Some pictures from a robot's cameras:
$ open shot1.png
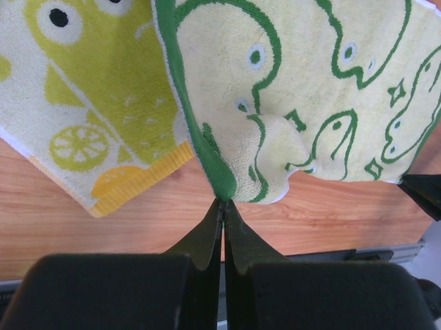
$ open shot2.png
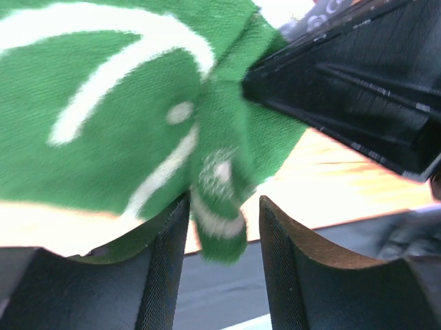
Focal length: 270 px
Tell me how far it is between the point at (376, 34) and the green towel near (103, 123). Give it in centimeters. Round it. The 3D distance between the point at (376, 34) and the green towel near (103, 123) comes to 11 cm.
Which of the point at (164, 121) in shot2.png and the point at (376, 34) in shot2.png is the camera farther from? Checking the point at (164, 121) in shot2.png against the point at (376, 34) in shot2.png, the farther from the camera turns out to be the point at (164, 121) in shot2.png.
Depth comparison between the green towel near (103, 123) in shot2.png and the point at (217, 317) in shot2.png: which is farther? Depth comparison of the green towel near (103, 123) in shot2.png and the point at (217, 317) in shot2.png: the farther is the point at (217, 317) in shot2.png.
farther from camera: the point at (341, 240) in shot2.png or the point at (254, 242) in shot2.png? From the camera's viewpoint, the farther of the point at (341, 240) in shot2.png and the point at (254, 242) in shot2.png is the point at (341, 240) in shot2.png.
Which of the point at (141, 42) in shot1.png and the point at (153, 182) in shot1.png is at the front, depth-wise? Weighing the point at (141, 42) in shot1.png against the point at (153, 182) in shot1.png for camera distance, the nearer is the point at (141, 42) in shot1.png.
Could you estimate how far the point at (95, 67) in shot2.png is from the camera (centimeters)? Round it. The z-distance from the camera to the point at (95, 67) in shot2.png is 11 cm.
